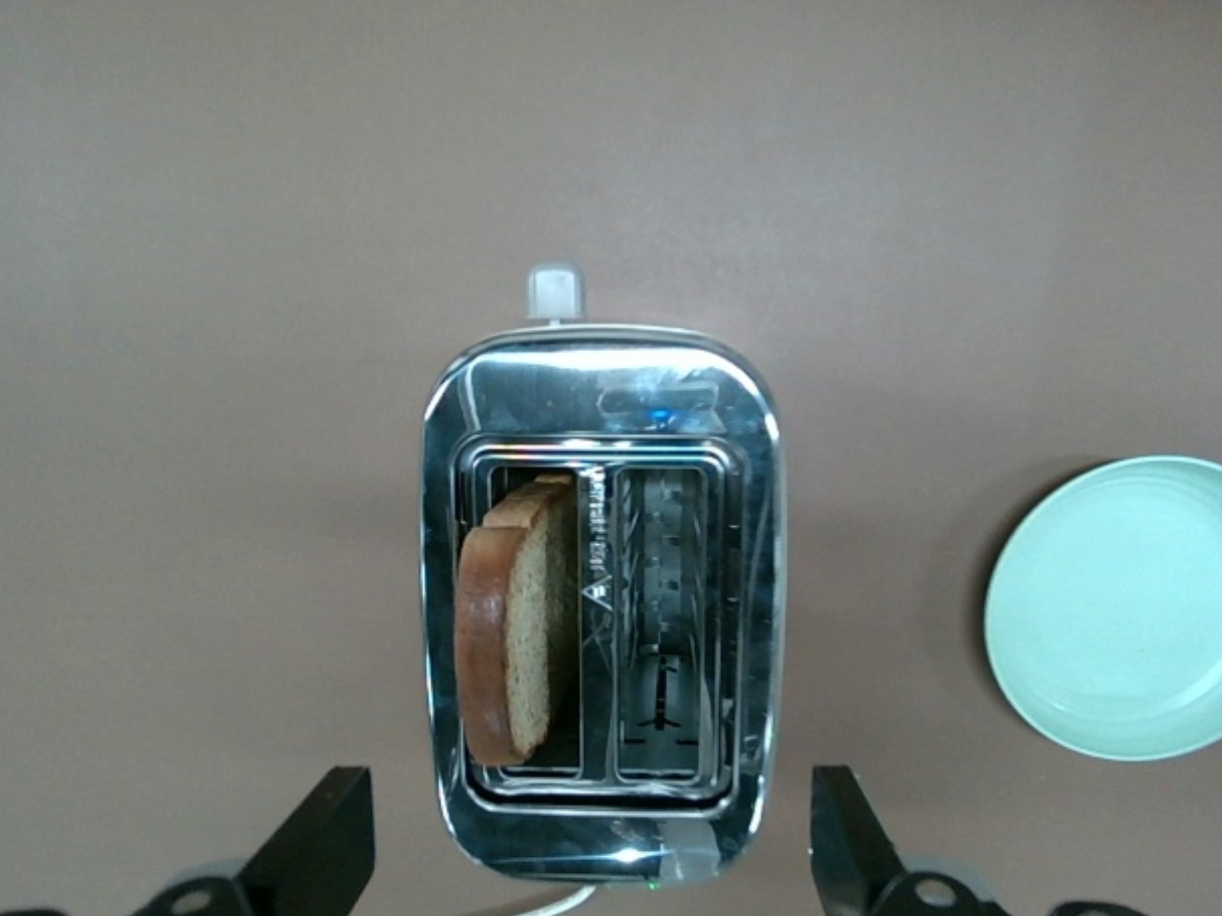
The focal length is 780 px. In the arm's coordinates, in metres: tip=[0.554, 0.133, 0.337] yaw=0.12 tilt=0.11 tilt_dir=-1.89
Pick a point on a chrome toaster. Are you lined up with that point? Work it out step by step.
Chrome toaster: at (594, 604)
Going straight down, the gripper lands at: (639, 555)
Offset right in the picture ~ -0.018 m
Offset up in the picture ~ -0.017 m
Picture right, in the arm's axes = (cos(yaw), sin(yaw)) = (cos(0.12), sin(0.12)) = (0.993, 0.120)
Picture up, in the arm's axes = (-sin(yaw), cos(yaw)) = (-0.120, 0.993)
Move = offset right * picture right + offset up * picture up = -0.018 * (0.993, 0.120) + (-0.017) * (-0.120, 0.993) = (-0.016, -0.019) m
New position = tip + move = (0.554, 0.133) + (-0.016, -0.019) = (0.538, 0.114) m
Length of the move = sqrt((-0.016)**2 + (-0.019)**2) = 0.025 m
Lined up (within 0.02 m)? 0.025 >= 0.02, so no
